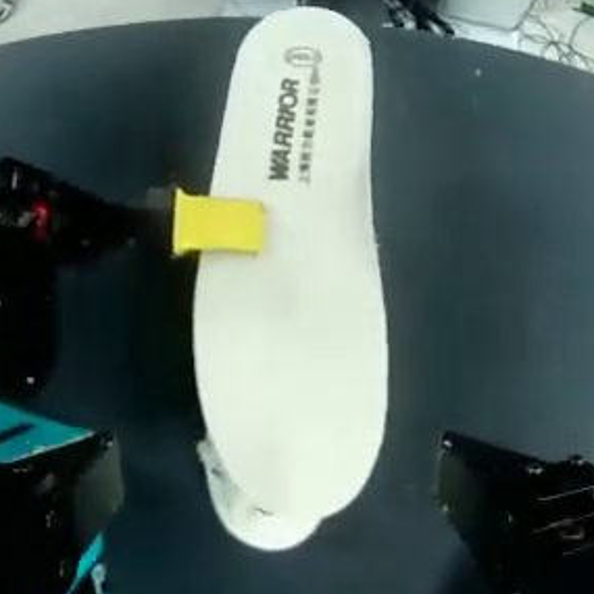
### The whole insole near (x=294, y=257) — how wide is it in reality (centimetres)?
7.9cm

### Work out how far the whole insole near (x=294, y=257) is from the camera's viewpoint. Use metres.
0.185m

